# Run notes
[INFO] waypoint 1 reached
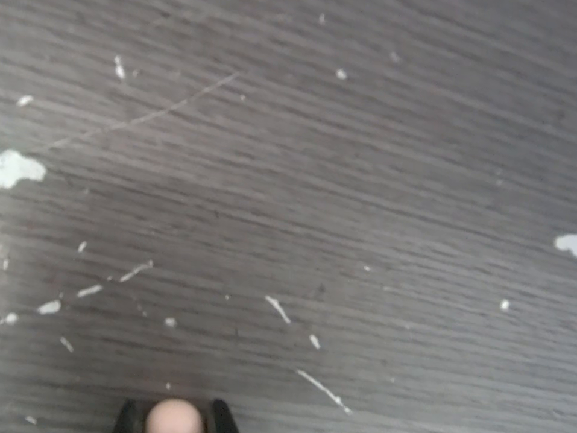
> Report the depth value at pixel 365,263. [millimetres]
About 105 millimeters.
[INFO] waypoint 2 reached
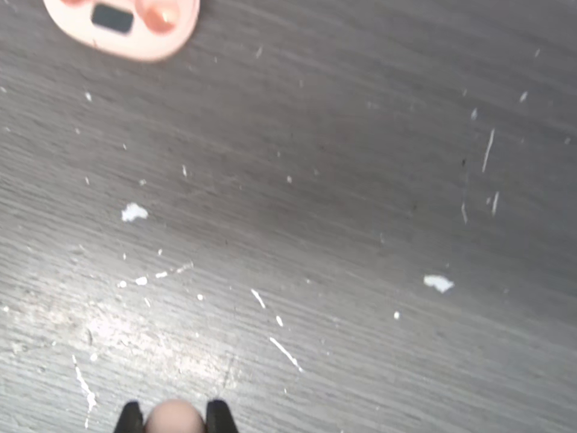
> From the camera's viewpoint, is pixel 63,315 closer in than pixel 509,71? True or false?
True.
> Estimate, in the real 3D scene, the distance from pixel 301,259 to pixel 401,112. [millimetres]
Best guess: 72 millimeters.
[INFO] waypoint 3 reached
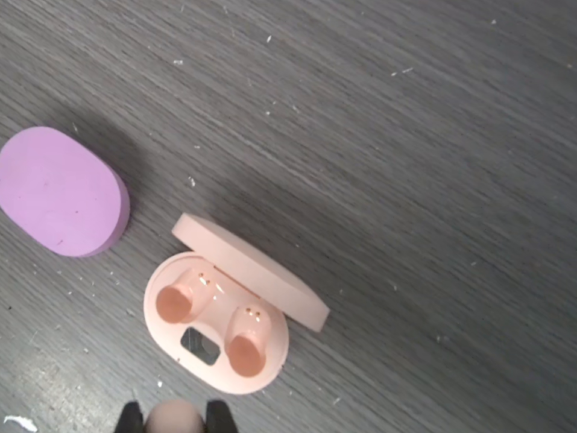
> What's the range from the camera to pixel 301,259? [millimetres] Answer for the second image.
Looks like 186 millimeters.
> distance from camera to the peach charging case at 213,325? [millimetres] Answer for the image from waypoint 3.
The peach charging case at 213,325 sits about 158 millimeters away.
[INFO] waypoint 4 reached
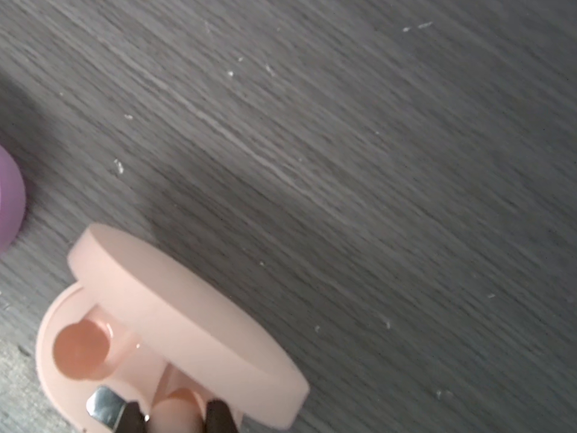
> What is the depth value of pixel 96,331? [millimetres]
Somewhere near 100 millimeters.
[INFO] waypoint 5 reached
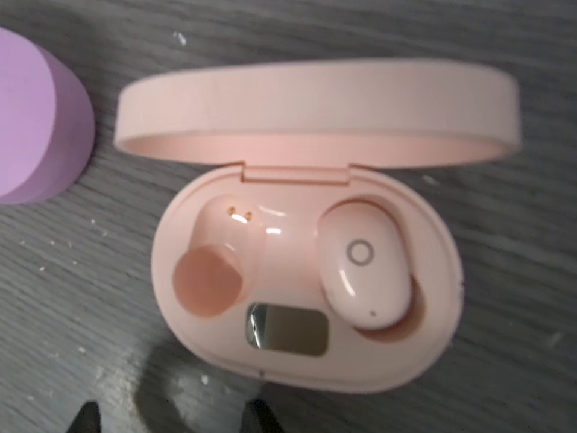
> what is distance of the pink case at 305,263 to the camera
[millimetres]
About 83 millimeters.
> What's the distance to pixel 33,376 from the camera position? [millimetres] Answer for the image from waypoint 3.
Its depth is about 163 millimeters.
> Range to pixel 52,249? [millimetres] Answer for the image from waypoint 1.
74 millimeters.
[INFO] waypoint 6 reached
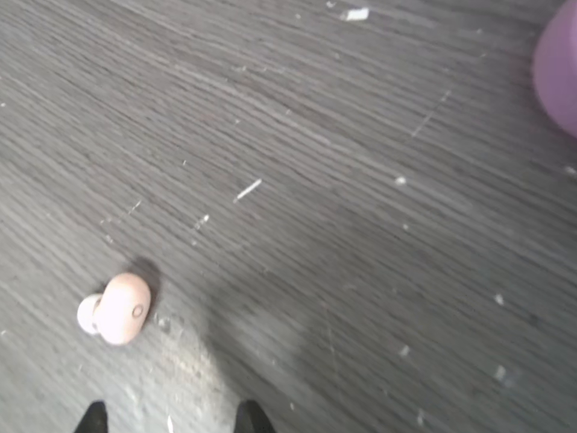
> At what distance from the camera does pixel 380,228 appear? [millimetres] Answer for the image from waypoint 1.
Around 103 millimeters.
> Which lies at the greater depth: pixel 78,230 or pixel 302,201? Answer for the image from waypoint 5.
Probably pixel 78,230.
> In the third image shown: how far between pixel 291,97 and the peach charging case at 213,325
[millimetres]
Around 99 millimeters, point to point.
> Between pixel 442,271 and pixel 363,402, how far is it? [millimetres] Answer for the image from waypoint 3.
Somewhere around 60 millimeters.
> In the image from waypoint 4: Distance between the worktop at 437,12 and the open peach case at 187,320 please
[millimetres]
Looks like 121 millimeters.
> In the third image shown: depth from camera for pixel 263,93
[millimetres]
185 millimeters.
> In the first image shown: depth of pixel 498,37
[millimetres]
It's roughly 100 millimeters from the lens.
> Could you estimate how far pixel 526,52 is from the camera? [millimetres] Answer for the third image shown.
202 millimeters.
